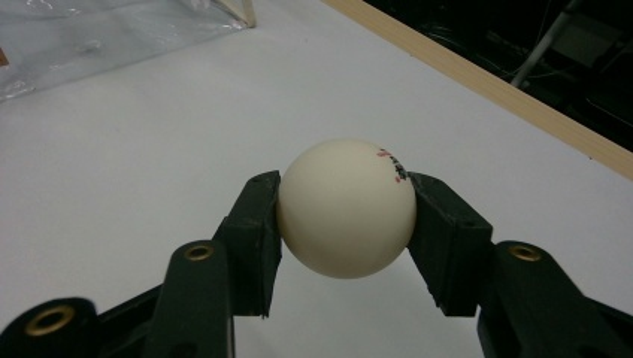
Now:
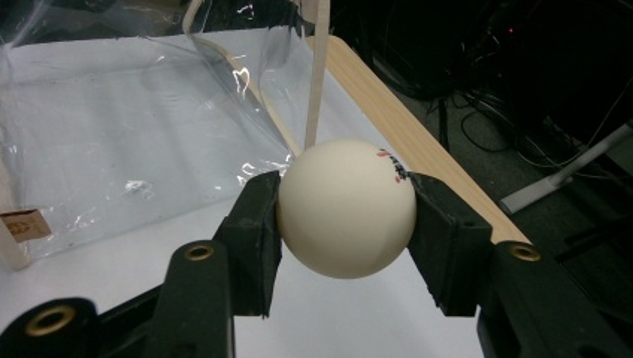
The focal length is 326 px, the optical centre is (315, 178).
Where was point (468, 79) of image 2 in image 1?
[413, 14]
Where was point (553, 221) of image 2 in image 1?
hidden
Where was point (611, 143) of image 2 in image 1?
[554, 35]
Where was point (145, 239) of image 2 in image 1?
[105, 79]
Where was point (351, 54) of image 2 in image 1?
out of view
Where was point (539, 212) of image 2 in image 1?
hidden
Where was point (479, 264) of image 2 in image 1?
on the gripper
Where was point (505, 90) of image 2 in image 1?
[450, 16]
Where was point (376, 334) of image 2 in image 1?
[335, 115]
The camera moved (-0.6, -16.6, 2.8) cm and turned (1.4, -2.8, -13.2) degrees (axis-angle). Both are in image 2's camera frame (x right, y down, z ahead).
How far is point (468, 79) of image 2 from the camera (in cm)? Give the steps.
In image 1: (413, 14)
Lens distortion: small
Corrected for the turn = (413, 14) rotated by (-1.4, 2.8, 13.2) degrees = (464, 49)
Shift in y = 49 - 79 = -30 px
Pixels from centre = 49 - 178 = -129 px
Depth = (focal length * move down - pixels from centre * move ahead) / shift = (326 * (-16.6) - (-129) * 2.8) / (-30) = (-5411.6 - (-361.2)) / (-30) = -5050.4 / (-30) = 168.3 cm
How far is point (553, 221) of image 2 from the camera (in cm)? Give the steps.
In image 1: hidden, so can't triangulate
Depth: about 128.8 cm
